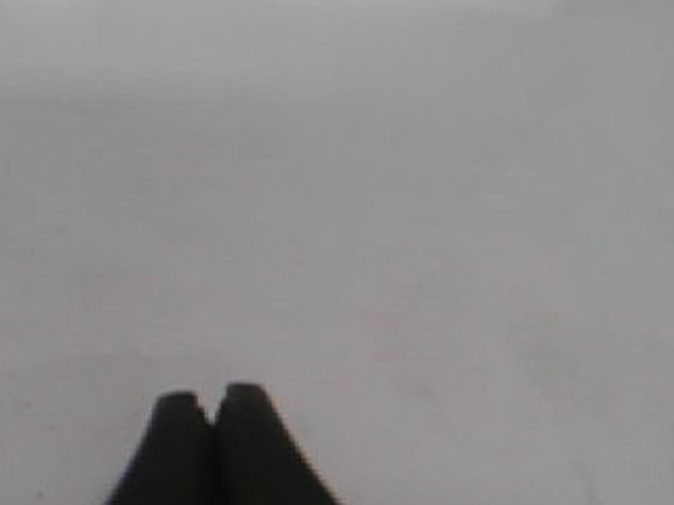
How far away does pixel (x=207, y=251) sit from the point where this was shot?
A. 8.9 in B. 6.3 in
B
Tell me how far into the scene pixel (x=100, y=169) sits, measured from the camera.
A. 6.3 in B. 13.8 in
A
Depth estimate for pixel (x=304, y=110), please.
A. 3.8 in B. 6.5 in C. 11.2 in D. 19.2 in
B
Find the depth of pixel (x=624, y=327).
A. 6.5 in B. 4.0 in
A
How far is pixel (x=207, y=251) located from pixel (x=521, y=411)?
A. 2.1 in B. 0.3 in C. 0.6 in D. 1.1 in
A
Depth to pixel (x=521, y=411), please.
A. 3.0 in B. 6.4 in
B
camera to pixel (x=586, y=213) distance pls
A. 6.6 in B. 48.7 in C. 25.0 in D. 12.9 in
A
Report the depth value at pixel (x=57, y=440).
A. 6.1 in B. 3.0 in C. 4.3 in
A
